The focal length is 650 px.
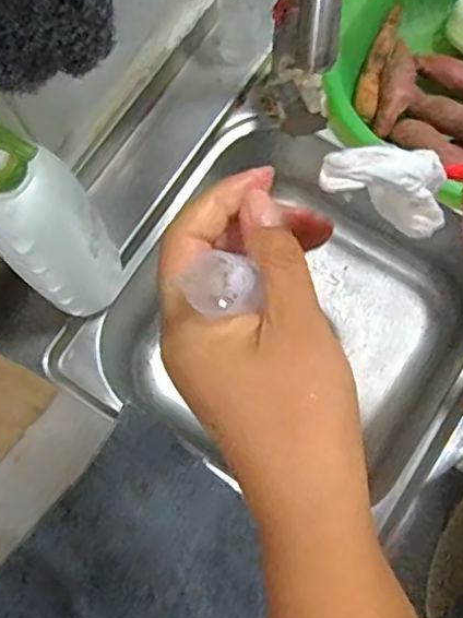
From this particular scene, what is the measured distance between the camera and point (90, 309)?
0.642 m

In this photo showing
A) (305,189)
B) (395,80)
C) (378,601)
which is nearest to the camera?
(378,601)

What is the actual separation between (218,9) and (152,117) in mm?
132

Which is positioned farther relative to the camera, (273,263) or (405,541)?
(405,541)

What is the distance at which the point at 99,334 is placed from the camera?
0.675m

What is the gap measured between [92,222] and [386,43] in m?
0.490

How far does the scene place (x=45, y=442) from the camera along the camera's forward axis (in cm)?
65.0

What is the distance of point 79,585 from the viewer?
0.587 metres

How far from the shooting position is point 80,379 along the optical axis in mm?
653

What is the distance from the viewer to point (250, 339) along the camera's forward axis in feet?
0.769

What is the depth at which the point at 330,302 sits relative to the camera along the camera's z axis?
33.08 inches

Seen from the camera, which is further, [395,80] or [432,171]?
[395,80]

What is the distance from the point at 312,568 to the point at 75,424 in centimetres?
47.1

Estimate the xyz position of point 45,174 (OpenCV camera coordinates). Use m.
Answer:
(-0.131, -0.095, 0.464)

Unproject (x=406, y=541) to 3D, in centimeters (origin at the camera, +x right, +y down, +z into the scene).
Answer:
(16.4, 21.8, 60.2)

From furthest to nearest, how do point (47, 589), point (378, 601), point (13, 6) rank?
point (47, 589)
point (13, 6)
point (378, 601)

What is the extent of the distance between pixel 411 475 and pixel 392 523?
49 mm

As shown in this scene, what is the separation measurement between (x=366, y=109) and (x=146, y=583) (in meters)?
0.571

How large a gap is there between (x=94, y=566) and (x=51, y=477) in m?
0.097

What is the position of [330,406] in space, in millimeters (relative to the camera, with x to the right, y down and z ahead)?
(35, 35, 231)

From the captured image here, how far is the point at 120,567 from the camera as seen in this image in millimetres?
594

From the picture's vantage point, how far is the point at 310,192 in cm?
85.2

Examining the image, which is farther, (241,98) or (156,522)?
(241,98)
